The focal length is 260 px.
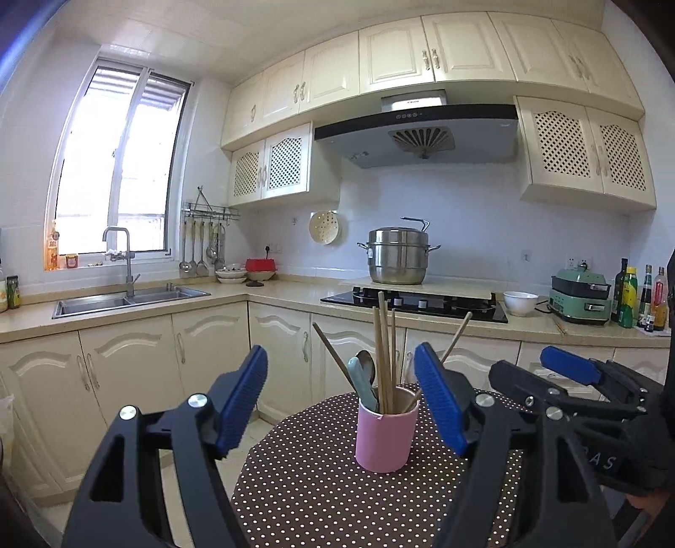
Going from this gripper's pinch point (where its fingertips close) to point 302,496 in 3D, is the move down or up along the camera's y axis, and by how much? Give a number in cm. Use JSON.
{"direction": "down", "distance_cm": 21.5}

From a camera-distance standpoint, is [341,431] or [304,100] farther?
[304,100]

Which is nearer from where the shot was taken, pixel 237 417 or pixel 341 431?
pixel 237 417

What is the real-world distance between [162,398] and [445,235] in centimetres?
141.5

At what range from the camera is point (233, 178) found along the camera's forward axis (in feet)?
4.748

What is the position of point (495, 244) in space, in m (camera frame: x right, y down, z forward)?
(0.703, -0.166, 1.008)

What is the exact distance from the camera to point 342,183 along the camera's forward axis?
133.7 cm

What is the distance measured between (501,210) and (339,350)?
0.928 meters

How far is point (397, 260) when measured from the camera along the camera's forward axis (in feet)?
3.064

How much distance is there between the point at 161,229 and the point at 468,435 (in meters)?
1.624

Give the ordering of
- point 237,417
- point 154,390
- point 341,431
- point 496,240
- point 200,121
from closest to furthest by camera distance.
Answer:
1. point 237,417
2. point 341,431
3. point 154,390
4. point 496,240
5. point 200,121

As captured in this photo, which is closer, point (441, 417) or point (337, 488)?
point (441, 417)

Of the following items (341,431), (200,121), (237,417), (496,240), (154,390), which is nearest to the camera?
(237,417)

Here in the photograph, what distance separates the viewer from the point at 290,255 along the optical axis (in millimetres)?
1540

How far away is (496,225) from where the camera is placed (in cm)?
99.5

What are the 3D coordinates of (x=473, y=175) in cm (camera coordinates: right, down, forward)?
(62.1, -49.4, 101.6)

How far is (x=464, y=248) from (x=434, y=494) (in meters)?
1.057

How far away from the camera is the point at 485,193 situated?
1.001 m

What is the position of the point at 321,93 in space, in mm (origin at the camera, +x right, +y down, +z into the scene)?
(-85, -887, 985)

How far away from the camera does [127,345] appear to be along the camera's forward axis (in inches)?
26.30

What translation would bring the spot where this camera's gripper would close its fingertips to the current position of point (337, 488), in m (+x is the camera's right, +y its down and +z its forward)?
(-0.002, 0.215, 0.109)

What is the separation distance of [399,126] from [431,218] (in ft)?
1.538

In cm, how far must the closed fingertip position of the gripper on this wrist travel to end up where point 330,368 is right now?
86.7

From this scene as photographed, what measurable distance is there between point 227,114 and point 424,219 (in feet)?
4.635

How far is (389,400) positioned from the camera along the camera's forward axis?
0.294 m

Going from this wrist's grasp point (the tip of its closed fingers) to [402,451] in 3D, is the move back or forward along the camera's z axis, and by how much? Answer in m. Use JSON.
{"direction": "forward", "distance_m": 0.137}

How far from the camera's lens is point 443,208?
1104mm
